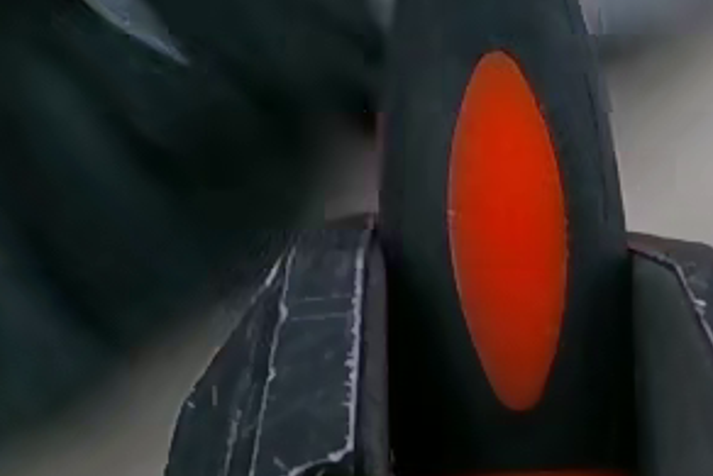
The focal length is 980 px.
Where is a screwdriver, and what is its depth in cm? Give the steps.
Pixel: (499, 194)
Endpoints: (382, 105), (601, 93)
Size in the image = sqrt((601 - 382)^2 + (105 - 93)^2) = 219 px
Real size ≈ 2.2 cm
Distance from the camera = focal length * real size / size in the image = 980 * 2.2 / 219 = 9.8 cm
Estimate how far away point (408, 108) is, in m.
0.10
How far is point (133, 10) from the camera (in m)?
0.22
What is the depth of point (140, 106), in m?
0.21
